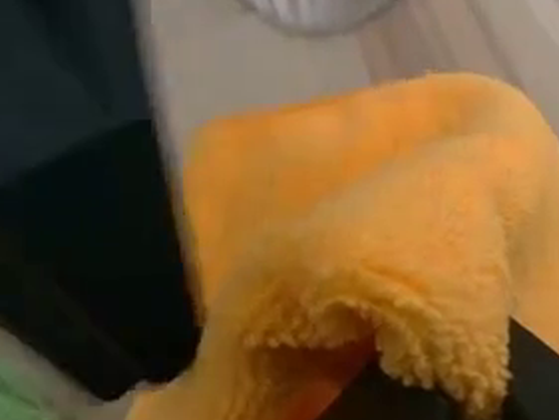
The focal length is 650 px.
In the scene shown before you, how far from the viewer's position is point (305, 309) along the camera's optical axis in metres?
0.086

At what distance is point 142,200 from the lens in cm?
9.7

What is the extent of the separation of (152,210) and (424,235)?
0.129 ft

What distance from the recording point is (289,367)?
0.311 ft

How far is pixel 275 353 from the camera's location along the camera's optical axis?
0.094 metres

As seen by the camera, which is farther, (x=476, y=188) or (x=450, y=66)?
(x=450, y=66)

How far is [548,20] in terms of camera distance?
0.792 ft

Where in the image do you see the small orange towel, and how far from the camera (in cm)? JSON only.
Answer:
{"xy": [388, 279], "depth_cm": 8.1}

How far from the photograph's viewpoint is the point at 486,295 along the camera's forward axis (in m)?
0.082

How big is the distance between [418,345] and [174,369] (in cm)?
4.0

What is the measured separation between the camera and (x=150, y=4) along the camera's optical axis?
1.021 ft

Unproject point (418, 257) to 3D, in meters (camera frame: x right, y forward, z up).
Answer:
(0.018, 0.084, -0.006)

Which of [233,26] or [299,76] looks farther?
[233,26]

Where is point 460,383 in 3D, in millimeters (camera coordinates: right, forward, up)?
(21, 72, -20)

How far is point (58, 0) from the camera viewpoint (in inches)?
3.66

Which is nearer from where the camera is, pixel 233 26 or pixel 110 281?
pixel 110 281

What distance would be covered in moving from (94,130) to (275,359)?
40 millimetres
